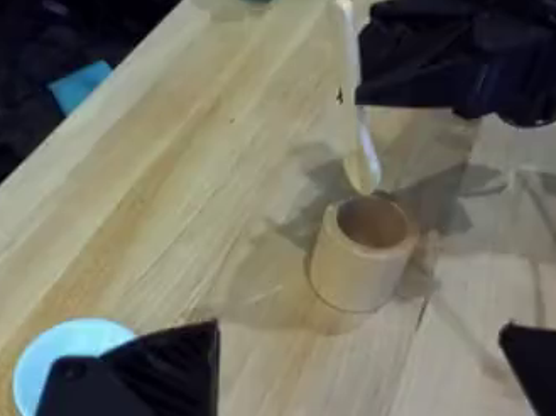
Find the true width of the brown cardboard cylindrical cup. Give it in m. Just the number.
0.056
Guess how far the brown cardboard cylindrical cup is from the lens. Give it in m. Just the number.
0.382
